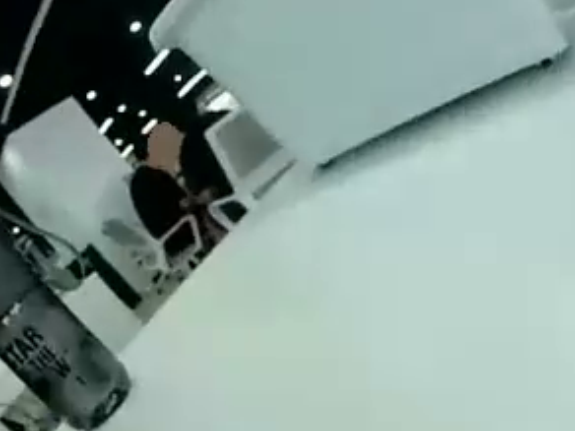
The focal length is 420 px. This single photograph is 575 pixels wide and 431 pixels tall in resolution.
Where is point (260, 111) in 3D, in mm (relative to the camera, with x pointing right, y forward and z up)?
(-30, 505, 130)

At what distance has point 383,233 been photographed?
0.27m

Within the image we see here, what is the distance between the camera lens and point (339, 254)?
281 millimetres

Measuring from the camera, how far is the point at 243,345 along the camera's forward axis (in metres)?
0.25

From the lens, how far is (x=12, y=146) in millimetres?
3998

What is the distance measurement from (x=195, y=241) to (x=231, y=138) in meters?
1.01

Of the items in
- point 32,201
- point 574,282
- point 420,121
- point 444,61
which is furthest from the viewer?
point 32,201

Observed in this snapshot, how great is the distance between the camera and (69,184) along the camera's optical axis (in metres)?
4.27

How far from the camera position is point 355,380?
16.1cm

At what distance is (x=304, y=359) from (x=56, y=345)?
19.2 cm

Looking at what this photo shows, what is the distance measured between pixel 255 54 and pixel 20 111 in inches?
190.36

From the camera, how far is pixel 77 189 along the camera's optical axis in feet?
14.12

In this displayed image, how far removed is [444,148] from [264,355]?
22.5cm

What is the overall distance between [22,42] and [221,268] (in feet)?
13.05

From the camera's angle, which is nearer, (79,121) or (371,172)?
(371,172)

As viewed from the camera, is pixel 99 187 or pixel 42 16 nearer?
pixel 42 16

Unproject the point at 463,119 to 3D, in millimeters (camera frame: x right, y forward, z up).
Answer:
(167, 365, 96)

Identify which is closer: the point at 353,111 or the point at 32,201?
the point at 353,111

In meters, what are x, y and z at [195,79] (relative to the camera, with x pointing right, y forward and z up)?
(-1.186, 5.413, 1.897)

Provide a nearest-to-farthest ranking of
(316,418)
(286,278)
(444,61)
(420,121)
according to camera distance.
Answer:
(316,418) → (286,278) → (444,61) → (420,121)

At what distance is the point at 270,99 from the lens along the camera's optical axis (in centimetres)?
48.7

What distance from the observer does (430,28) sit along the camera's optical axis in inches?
14.22

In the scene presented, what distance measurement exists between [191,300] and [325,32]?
311mm
